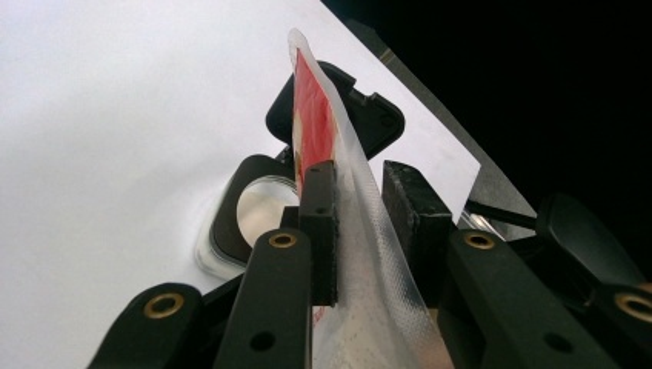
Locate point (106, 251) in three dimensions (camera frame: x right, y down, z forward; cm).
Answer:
(-15.6, 4.7, 23.6)

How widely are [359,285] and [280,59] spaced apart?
0.337 metres

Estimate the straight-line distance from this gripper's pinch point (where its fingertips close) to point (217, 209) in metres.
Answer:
0.123

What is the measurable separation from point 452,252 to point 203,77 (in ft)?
1.006

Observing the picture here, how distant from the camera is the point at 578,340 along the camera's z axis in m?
0.051

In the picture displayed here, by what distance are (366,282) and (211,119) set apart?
269 mm

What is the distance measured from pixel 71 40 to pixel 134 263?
19.1 centimetres

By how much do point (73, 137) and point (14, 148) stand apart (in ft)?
0.110

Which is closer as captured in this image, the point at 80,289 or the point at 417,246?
the point at 417,246

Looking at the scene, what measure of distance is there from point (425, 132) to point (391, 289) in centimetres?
39.4

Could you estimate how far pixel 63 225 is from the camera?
229 mm

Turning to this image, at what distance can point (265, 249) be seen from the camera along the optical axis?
72 mm

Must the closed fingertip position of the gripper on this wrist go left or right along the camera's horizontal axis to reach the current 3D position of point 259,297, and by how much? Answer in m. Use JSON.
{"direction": "left", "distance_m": 0.022}

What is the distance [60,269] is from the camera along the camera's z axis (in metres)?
0.220

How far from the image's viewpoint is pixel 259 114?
334 millimetres

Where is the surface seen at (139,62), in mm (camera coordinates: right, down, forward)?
(-165, -108, 292)

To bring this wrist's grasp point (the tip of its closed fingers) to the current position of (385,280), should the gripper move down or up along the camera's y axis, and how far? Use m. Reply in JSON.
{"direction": "down", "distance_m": 0.020}

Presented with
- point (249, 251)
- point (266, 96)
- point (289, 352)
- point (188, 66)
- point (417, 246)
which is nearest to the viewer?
point (289, 352)

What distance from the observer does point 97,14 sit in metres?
0.288

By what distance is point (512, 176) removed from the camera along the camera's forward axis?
1.315 metres

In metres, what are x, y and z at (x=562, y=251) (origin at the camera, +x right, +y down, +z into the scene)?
(0.247, 0.070, 0.347)

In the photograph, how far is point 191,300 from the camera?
62 millimetres

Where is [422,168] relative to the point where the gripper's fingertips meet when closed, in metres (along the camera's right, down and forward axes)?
(0.110, -0.022, 0.305)

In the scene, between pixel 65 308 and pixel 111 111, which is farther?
pixel 111 111

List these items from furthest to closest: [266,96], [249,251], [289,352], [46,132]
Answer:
[266,96] → [46,132] → [249,251] → [289,352]

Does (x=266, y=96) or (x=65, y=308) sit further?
(x=266, y=96)

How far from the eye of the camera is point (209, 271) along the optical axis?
0.258 meters
